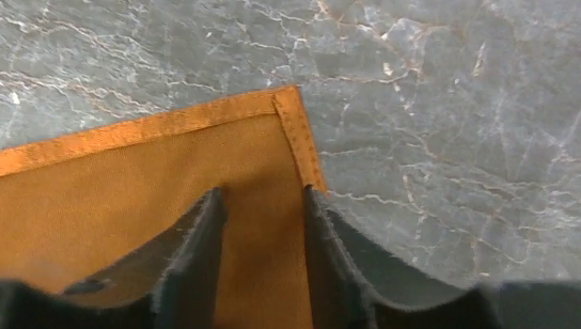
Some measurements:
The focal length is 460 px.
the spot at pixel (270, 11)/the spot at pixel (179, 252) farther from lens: The spot at pixel (270, 11)
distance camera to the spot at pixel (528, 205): 17 cm
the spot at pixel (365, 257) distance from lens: 9 cm
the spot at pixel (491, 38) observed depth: 17 cm
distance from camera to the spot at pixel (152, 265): 9 cm
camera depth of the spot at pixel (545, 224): 17 cm
